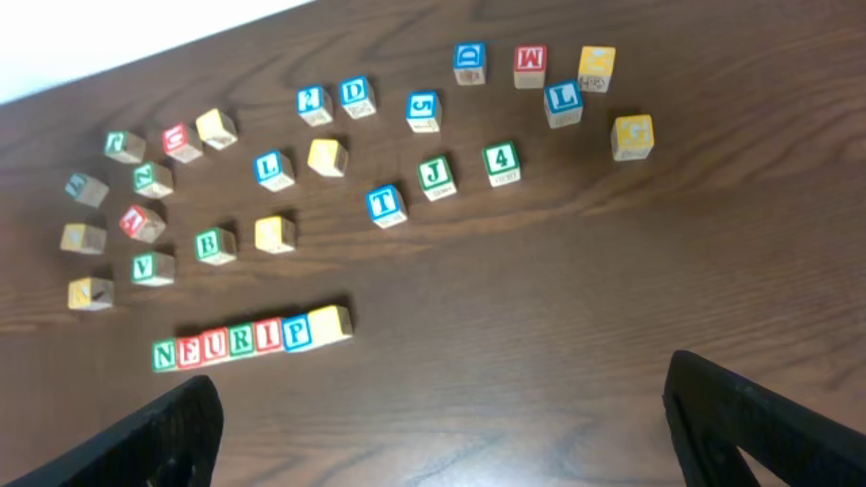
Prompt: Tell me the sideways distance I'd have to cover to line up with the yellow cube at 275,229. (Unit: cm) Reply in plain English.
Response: The left/right gap between the gripper fingers and the yellow cube at 275,229 measures 16.2 cm left.

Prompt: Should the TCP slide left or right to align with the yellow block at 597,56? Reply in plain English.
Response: With respect to the fingers, the yellow block at 597,56 is located on the right.

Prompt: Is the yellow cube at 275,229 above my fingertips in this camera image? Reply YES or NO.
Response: YES.

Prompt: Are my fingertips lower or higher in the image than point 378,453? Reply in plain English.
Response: The fingertips are higher in the image.

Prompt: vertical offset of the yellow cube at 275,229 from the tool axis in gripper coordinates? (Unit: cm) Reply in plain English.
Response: The up/down move of the end effector in its own frame that lines it up with the yellow cube at 275,229 is 10.6 cm down.

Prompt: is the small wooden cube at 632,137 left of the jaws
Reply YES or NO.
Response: NO

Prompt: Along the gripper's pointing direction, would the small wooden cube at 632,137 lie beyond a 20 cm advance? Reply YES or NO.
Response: YES

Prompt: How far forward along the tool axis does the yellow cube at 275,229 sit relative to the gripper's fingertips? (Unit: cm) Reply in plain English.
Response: For the fingertips to be even with the yellow cube at 275,229, the arm must advance 34.6 cm.

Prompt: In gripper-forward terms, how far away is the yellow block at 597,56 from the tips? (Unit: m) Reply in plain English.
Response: Moving straight along its axis, the tool tip reaches the level of the yellow block at 597,56 after 0.383 m.

